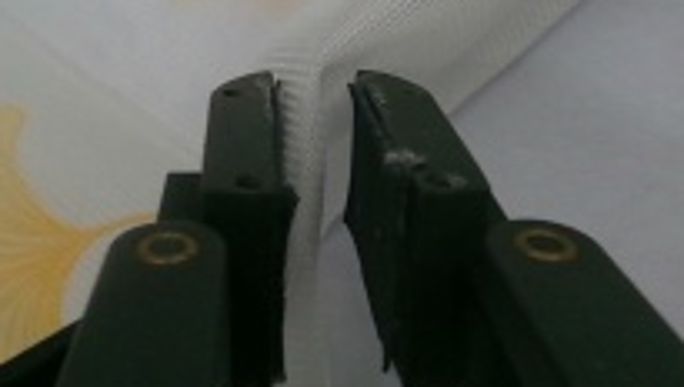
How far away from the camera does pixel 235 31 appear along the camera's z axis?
14.1 cm

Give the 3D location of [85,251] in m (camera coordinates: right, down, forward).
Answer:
(-0.047, 0.011, 0.130)

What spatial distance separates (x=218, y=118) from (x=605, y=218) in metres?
0.070

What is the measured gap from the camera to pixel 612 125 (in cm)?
12.9

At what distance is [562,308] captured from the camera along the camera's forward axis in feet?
0.216

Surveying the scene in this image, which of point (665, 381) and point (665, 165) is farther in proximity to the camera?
point (665, 165)

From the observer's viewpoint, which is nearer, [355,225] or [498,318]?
[498,318]

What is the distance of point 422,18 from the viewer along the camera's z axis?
4.46 inches

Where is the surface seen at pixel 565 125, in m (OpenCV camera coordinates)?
(0.038, -0.012, 0.130)

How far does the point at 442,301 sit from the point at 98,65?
0.097m

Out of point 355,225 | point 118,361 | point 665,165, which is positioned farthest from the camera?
point 665,165

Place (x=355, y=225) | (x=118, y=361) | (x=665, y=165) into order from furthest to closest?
(x=665, y=165)
(x=355, y=225)
(x=118, y=361)

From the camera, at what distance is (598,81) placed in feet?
0.428

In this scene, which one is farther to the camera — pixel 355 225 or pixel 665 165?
pixel 665 165

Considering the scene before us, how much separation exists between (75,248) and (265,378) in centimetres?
6.5

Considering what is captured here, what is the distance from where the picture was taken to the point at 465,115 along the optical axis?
11.8cm

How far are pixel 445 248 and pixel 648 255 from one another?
0.061 m

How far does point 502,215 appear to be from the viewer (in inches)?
3.18

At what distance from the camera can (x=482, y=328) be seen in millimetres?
77

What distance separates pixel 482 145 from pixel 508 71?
16 mm

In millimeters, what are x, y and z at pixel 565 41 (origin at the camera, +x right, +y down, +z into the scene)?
(39, -27, 129)

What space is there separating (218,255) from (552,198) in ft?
0.244

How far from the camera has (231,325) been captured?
80 mm
